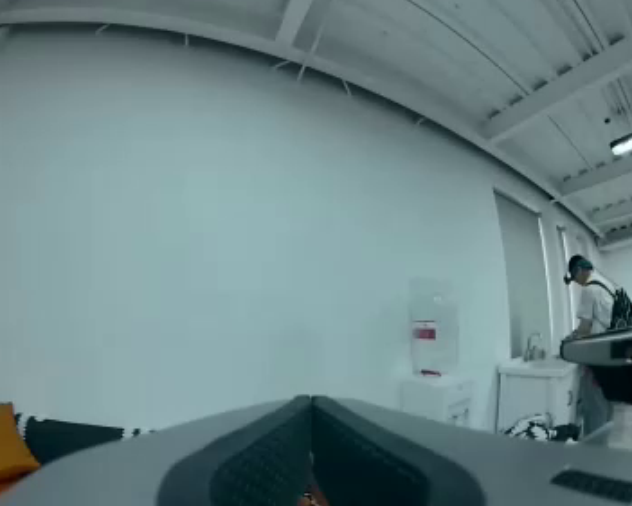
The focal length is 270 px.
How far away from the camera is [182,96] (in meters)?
1.21

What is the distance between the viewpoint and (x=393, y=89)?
1.62 meters

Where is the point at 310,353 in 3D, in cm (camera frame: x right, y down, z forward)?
(-2.3, 46.0, 118.8)

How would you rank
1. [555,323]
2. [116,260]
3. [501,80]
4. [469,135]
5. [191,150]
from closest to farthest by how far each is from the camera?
[116,260]
[191,150]
[501,80]
[469,135]
[555,323]

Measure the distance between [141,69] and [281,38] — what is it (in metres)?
0.78

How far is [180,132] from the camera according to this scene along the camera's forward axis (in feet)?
3.81

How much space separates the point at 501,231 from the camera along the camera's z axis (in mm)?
2165

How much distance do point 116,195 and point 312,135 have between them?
3.431ft

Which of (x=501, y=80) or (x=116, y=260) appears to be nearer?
(x=116, y=260)

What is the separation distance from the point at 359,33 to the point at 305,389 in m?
1.99

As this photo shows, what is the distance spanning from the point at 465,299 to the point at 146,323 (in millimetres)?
1851

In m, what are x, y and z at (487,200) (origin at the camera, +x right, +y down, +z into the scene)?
(1.469, -0.454, 2.114)

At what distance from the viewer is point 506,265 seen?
2102mm

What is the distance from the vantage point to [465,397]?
3.944 ft

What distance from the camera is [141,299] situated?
948 millimetres

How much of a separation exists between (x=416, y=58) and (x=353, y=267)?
4.765 ft

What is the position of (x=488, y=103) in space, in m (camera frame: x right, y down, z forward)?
(1.399, -1.213, 1.847)

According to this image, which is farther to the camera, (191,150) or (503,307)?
(503,307)

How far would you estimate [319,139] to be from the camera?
1.49 metres

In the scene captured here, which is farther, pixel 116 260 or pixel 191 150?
pixel 191 150

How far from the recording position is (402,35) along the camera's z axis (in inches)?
54.31

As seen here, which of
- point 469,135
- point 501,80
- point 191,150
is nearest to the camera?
point 191,150

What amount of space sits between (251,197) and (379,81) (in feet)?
3.77
